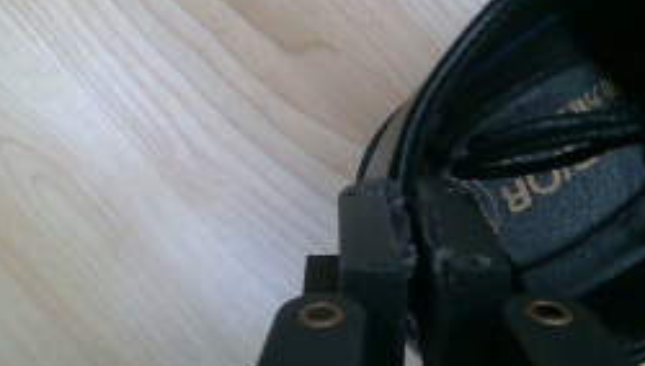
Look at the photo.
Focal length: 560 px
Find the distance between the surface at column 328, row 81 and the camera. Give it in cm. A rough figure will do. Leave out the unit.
20
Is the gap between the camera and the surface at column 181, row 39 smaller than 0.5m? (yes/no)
Yes.
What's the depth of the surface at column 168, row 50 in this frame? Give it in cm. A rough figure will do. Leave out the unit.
22
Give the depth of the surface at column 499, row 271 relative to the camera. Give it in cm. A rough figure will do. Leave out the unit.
8
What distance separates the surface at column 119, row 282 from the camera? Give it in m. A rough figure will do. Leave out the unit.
0.24
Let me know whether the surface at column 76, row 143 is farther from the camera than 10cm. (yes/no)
Yes.
